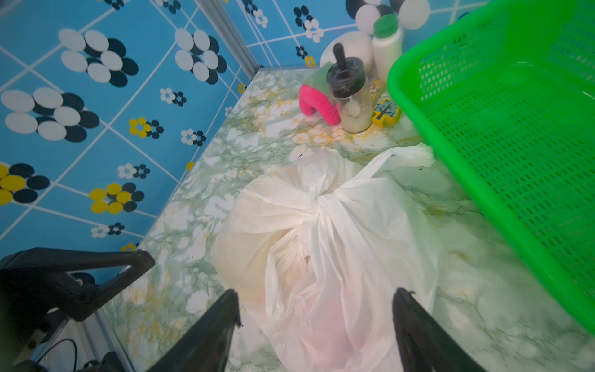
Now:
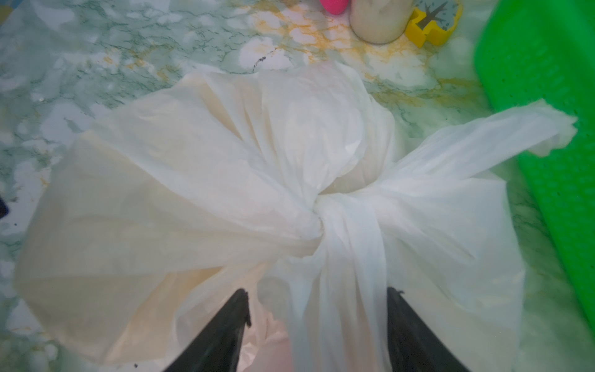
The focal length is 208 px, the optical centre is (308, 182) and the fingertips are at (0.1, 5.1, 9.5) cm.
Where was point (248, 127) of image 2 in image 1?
[290, 179]
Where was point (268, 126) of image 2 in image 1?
[298, 177]
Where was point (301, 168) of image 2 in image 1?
[308, 186]
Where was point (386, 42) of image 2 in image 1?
[363, 130]
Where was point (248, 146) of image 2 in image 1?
[290, 183]
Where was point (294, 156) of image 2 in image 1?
[305, 183]
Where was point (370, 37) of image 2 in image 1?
[353, 130]
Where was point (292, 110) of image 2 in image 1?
[304, 170]
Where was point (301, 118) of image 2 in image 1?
[307, 172]
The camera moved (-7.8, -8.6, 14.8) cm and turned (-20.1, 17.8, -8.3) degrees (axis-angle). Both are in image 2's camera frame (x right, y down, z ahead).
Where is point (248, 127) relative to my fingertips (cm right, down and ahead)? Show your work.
In image 1: (290, 179)
Lens distortion: small
Corrected for the turn = (290, 179) rotated by (20.1, -17.8, 8.3) degrees = (223, 90)
Parallax in y = 90 - 127 = -37 px
Pixels from centre = 90 - 182 = -92 px
Depth = (focal length * move down - pixels from centre * move ahead) / parallax = (208 * (-8.6) - (-92) * 14.8) / (-37) = (-1788.8 - (-1361.6)) / (-37) = -427.2 / (-37) = 11.5 cm
Right of the camera ~ -3.4 cm
Down from the camera ~ -2.8 cm
Offset = (right, down, depth) - fingertips = (-3.4, -2.8, 11.5) - (0.1, 5.1, 9.5) = (-3.5, -7.9, 2.0) cm
Is that point where the fingertips would close? no
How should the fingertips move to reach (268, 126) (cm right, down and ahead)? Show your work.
In image 1: (298, 177)
Lens distortion: small
Corrected for the turn = (298, 177) rotated by (20.1, -17.8, 8.3) degrees = (233, 90)
Parallax in y = 90 - 126 = -36 px
Pixels from centre = 90 - 182 = -92 px
Depth = (focal length * move down - pixels from centre * move ahead) / parallax = (208 * (-8.6) - (-92) * 14.8) / (-36) = (-1788.8 - (-1361.6)) / (-36) = -427.2 / (-36) = 11.9 cm
Right of the camera ~ -2.3 cm
Down from the camera ~ -3.0 cm
Offset = (right, down, depth) - fingertips = (-2.3, -3.0, 11.9) - (0.1, 5.1, 9.5) = (-2.4, -8.1, 2.4) cm
Is that point where the fingertips would close? no
